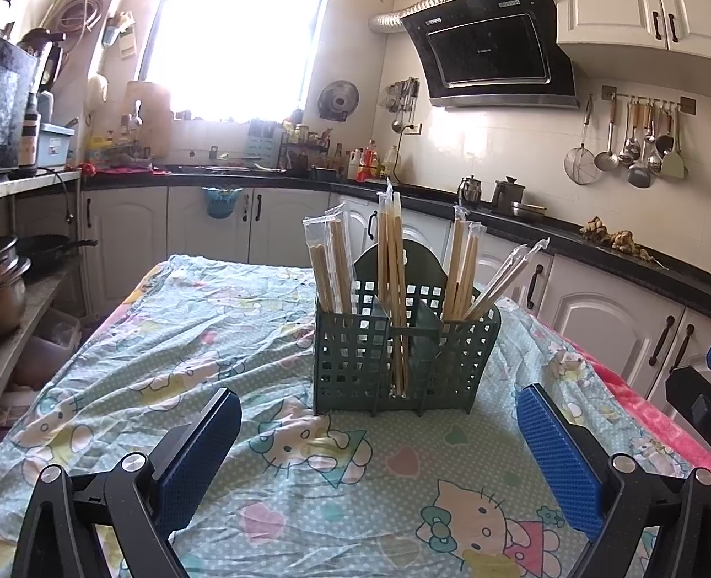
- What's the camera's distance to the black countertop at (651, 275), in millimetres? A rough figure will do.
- approx. 549 mm
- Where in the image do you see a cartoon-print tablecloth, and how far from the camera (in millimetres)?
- (287, 507), 205 mm
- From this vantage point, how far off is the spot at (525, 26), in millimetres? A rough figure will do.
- approx. 971 mm
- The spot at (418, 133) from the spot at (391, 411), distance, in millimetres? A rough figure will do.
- approx. 1980 mm
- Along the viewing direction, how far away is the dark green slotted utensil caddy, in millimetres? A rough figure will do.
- approx. 316 mm
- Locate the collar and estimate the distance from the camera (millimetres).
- not in frame
